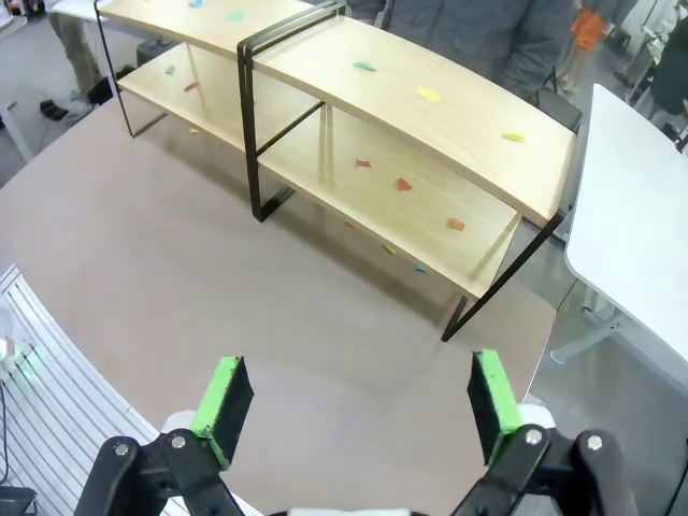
what depth is the point at 401,44 at
[A] 48.8 centimetres [B] 19.7 centimetres [C] 76.8 centimetres [D] 31.0 centimetres

A

Which is farther from the spot the photo was taken from, the point at 502,73 or the point at 490,486?
[A] the point at 490,486 [B] the point at 502,73

B

What's the camera depth reading for the point at 564,115?
[A] 100.1 centimetres [B] 180.7 centimetres

B

What distance separates the point at 57,146 from the camera?
[A] 37.0 centimetres [B] 75.6 centimetres [C] 8.8 centimetres [D] 18.1 centimetres

B

Can you tell how far the point at 176,491 is from the camera?
[A] 17.0 centimetres [B] 8.5 centimetres

B

distance from camera to the point at 428,367?
[A] 35.5 centimetres [B] 106.9 centimetres [C] 61.6 centimetres

C

What is the true 3D distance from the point at 428,367 to the point at 502,73?
[A] 76.1 centimetres [B] 36.0 centimetres

A

